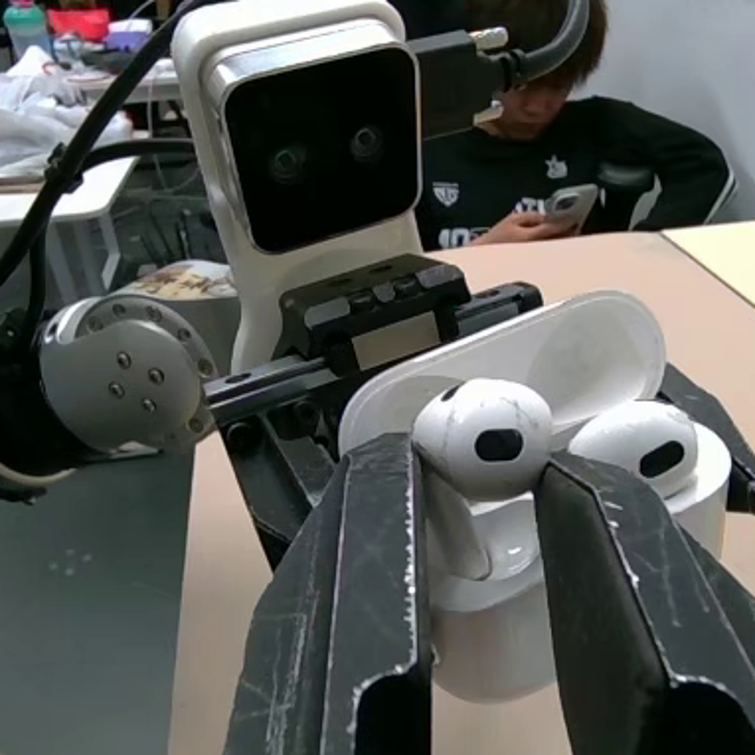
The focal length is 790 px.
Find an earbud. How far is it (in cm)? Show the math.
Position in the image: (645, 437)
Opposite edges: (598, 417), (694, 464)
Span in pixels = sqrt((694 - 598)^2 + (464 - 417)^2) = 107 px
Actual span: about 1.5 cm
Distance from the camera = focal length * actual span / span in pixels = 790 * 1.5 / 107 = 11.1 cm
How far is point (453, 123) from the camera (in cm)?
18.6
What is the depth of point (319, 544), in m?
0.072
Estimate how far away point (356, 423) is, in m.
0.113
